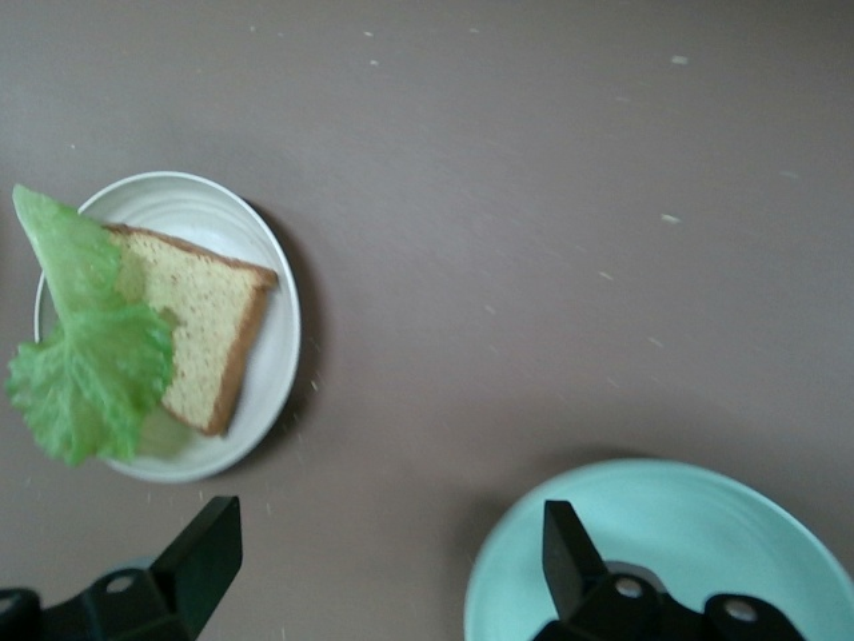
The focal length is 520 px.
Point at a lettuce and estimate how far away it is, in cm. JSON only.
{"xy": [84, 386], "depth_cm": 31.9}
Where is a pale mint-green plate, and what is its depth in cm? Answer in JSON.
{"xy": [669, 517], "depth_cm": 28.1}
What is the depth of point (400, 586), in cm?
32.3
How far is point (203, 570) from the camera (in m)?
0.125
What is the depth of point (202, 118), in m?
0.354
